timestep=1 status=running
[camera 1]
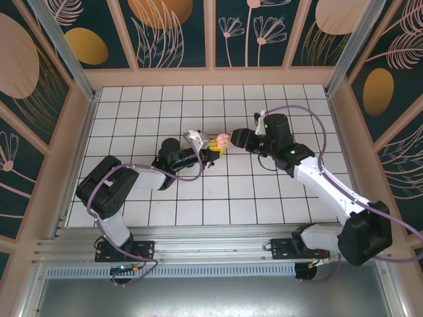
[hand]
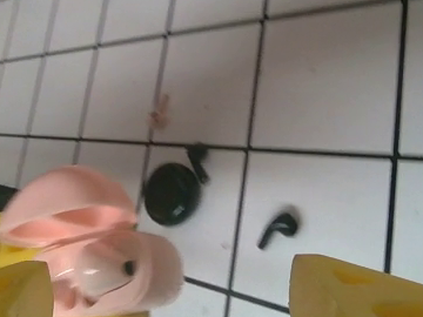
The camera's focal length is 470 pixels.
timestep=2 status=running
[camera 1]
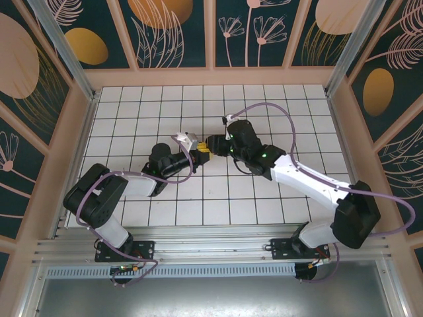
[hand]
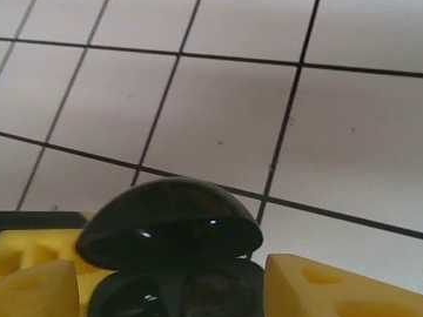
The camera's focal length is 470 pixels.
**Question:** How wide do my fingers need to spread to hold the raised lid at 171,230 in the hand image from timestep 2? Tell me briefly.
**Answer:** Something like 2.2 cm.

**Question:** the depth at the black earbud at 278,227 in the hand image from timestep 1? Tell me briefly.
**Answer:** The depth is 29.8 cm.

